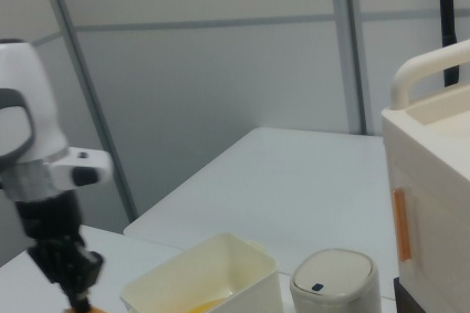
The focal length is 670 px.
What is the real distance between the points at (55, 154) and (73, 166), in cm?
2.4
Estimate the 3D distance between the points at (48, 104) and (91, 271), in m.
0.211
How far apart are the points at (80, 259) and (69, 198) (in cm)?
8.5
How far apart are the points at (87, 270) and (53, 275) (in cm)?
8.9
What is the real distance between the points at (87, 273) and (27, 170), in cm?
14.8
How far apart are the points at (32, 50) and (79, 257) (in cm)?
25.7
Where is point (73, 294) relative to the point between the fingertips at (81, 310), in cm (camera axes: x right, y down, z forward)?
-0.4, -2.3, -2.7
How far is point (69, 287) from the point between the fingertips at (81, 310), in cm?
4.8
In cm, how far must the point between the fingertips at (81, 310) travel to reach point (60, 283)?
5.0
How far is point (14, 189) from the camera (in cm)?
79.3
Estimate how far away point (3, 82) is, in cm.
72.0
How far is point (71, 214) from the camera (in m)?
0.830
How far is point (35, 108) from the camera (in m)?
0.756
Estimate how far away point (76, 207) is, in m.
0.839
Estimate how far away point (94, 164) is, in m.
0.798
